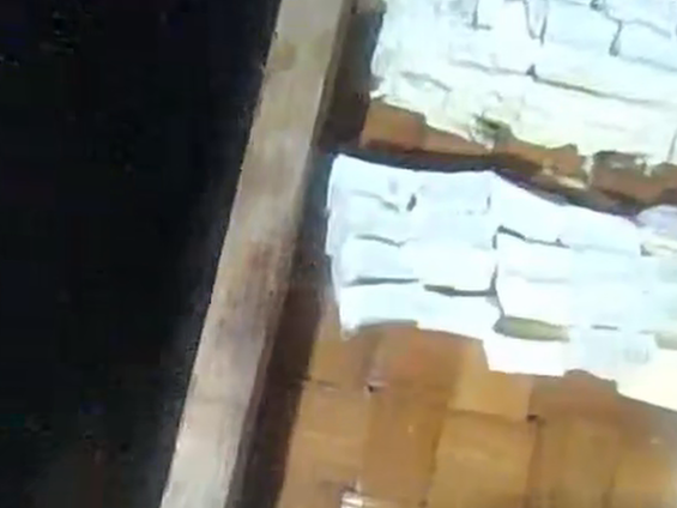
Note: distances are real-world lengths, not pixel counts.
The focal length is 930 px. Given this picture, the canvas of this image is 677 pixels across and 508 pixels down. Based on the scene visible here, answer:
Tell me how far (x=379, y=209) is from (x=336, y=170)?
0.96 inches

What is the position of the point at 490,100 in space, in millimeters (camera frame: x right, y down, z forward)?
(66, -66, 400)

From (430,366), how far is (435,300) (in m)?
0.040

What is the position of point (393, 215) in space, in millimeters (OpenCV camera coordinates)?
(23, -16, 390)

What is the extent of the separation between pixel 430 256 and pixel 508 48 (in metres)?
0.096

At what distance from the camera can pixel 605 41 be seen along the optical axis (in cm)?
40.0

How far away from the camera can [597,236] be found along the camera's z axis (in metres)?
0.389

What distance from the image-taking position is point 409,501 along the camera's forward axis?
0.403m

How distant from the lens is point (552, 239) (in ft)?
1.275

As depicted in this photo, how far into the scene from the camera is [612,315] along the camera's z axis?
1.265ft

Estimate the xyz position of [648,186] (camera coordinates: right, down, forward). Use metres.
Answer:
(0.141, -0.031, 0.417)

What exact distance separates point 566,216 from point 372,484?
14.3 centimetres

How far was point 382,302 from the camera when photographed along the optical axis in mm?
386

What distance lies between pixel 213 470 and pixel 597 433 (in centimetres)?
17.0

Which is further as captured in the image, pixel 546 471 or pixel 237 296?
pixel 546 471

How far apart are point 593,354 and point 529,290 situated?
0.038 metres

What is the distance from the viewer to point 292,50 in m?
0.381

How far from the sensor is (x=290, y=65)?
1.247 feet

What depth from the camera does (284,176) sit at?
0.376m
